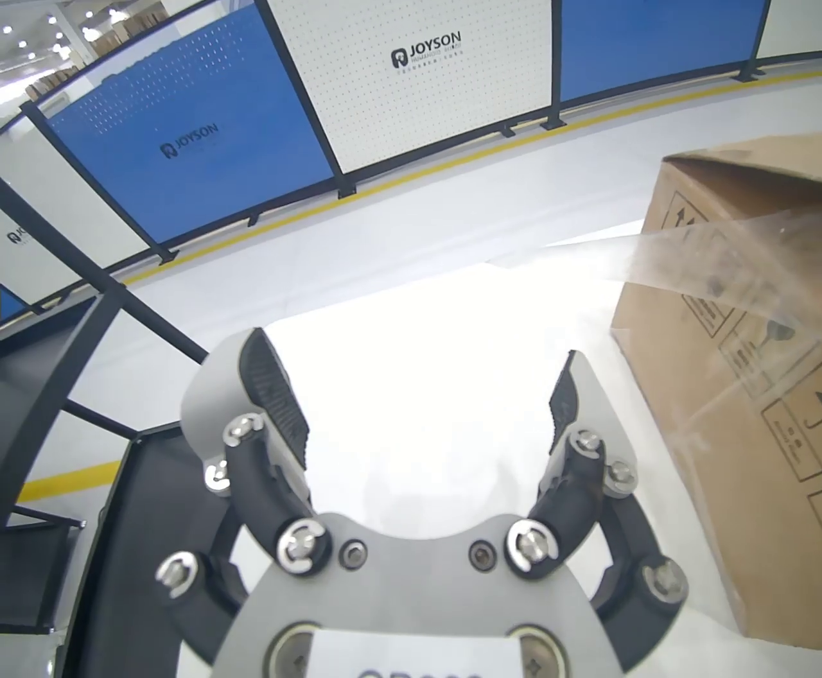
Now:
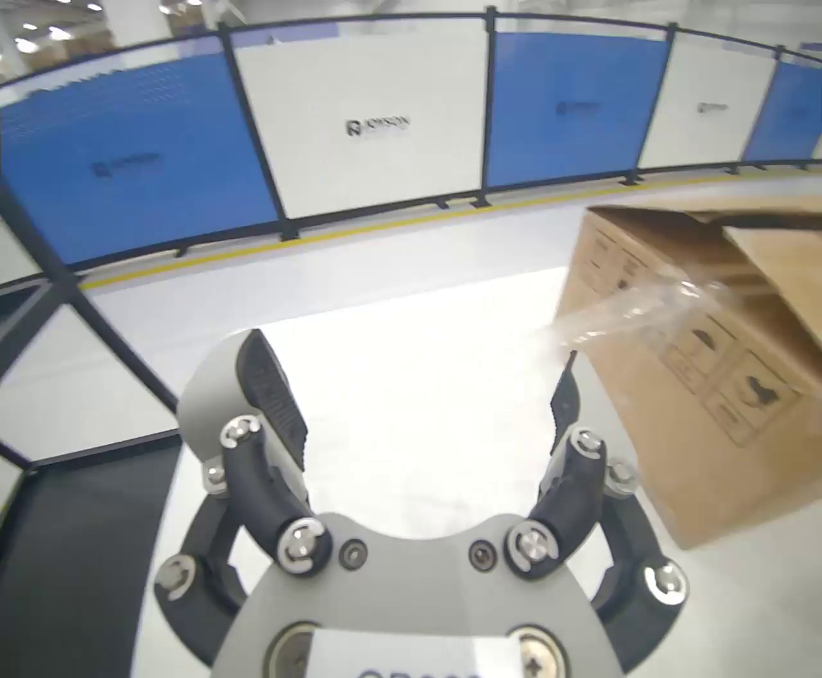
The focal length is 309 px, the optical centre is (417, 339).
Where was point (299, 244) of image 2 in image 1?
[355, 199]
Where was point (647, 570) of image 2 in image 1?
on the gripper
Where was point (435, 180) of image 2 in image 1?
[497, 104]
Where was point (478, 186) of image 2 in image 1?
[548, 102]
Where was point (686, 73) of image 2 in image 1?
out of view
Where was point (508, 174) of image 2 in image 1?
[585, 83]
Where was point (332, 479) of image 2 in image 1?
[345, 490]
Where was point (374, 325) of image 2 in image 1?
[400, 310]
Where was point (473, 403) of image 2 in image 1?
[501, 411]
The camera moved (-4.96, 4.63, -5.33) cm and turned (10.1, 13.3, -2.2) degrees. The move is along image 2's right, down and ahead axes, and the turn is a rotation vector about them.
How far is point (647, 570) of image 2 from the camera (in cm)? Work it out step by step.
In image 1: it moves with the camera, so can't triangulate
Estimated depth ≈ 6.4 cm
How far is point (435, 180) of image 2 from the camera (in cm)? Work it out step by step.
In image 1: (497, 104)
Lens distortion: too large to triangulate
Estimated depth ≈ 224.3 cm
